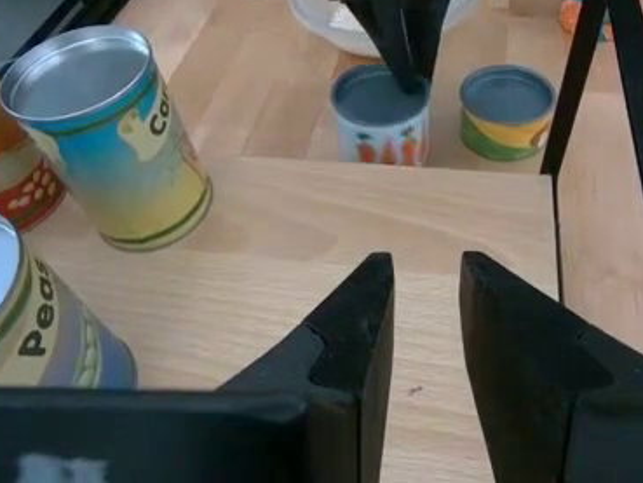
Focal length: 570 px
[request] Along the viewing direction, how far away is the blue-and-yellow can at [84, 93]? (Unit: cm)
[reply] approximately 25.2 centimetres
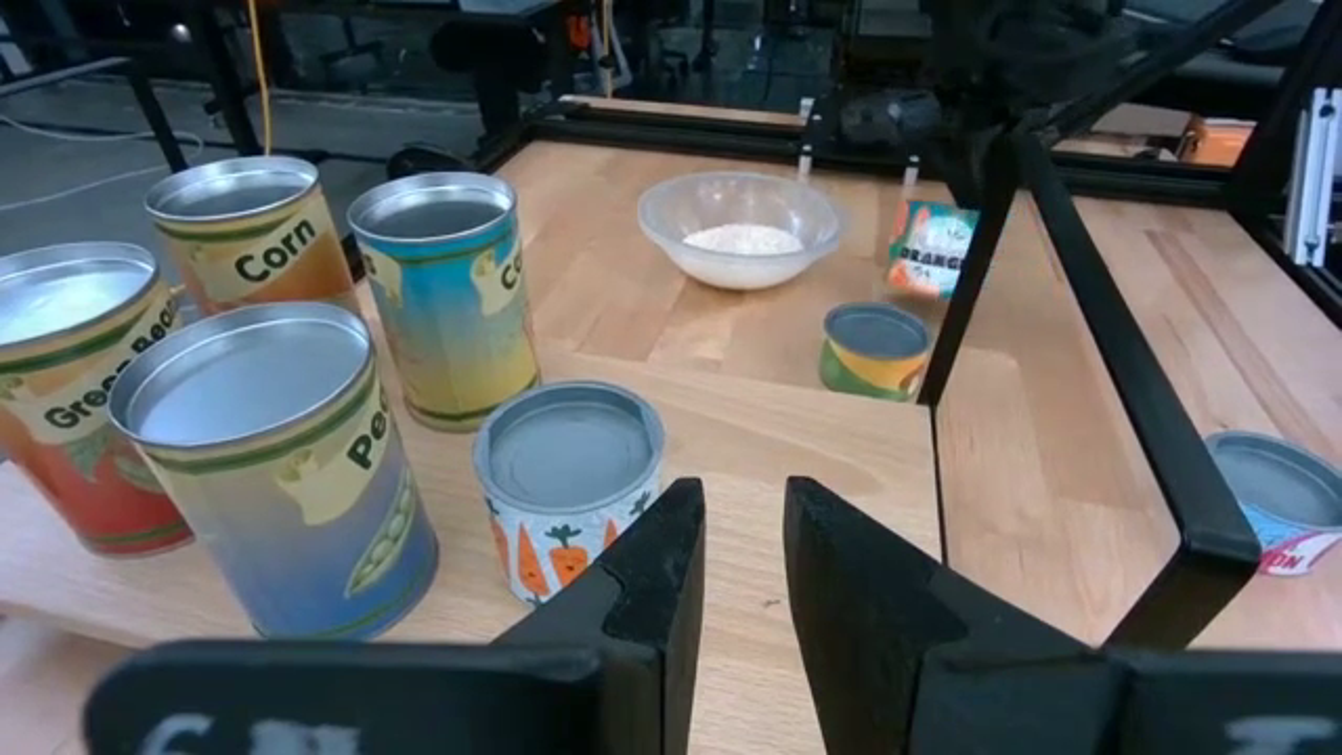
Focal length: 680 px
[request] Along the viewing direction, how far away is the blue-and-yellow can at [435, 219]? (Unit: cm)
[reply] approximately 28.4 centimetres
